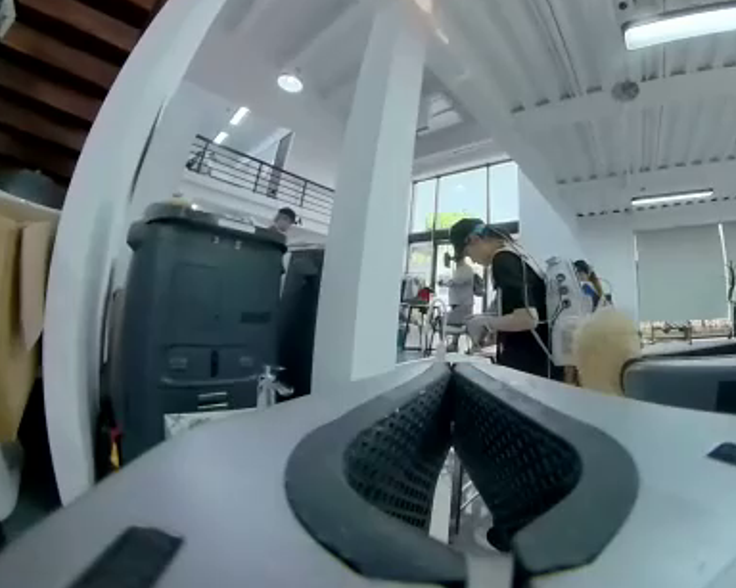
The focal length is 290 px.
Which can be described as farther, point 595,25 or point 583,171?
point 583,171

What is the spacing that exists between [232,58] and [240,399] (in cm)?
380.1

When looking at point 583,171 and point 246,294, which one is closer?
point 246,294

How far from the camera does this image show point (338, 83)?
304.6cm

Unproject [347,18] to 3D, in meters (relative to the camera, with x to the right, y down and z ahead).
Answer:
(-0.363, -2.564, 2.038)

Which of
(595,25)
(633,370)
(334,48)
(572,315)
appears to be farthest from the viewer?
(334,48)

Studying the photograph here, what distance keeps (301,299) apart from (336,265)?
18.27 inches

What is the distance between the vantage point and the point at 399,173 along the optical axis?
116.5 cm

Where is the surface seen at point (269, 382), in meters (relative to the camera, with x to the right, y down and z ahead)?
(-0.251, 0.225, 0.761)

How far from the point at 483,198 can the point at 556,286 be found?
4236 mm

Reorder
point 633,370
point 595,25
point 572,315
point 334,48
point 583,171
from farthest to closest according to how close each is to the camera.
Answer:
point 583,171 → point 334,48 → point 595,25 → point 572,315 → point 633,370

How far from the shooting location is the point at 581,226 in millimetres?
4142

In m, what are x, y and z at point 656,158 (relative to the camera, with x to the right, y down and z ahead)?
(3.743, -1.639, 2.300)

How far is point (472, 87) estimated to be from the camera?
1830 mm

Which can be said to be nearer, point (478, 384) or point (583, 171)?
point (478, 384)

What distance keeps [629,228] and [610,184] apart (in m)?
1.27

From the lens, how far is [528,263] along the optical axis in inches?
39.28

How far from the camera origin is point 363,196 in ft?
3.57

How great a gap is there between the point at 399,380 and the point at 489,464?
41mm

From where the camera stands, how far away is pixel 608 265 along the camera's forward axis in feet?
13.01

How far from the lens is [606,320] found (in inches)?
5.45

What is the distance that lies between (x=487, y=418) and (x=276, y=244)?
1.21 m

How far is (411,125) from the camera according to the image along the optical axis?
1.20 metres
